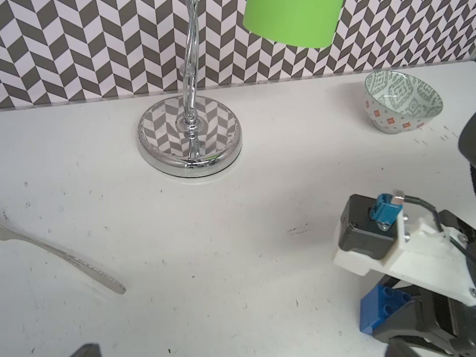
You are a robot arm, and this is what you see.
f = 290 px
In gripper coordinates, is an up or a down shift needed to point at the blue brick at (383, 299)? In gripper coordinates, pointing straight at the blue brick at (383, 299) requires the gripper to move down.
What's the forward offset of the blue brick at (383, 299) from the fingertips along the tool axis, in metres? 0.130 m or so.
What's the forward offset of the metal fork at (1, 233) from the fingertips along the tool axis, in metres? 0.178 m or so.
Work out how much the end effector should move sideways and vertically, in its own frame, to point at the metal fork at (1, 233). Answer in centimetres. You'd move 22.7 cm to the left and 9.0 cm down.
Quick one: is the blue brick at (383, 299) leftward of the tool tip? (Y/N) N
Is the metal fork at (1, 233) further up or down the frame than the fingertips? In the frame, the metal fork at (1, 233) appears further up.
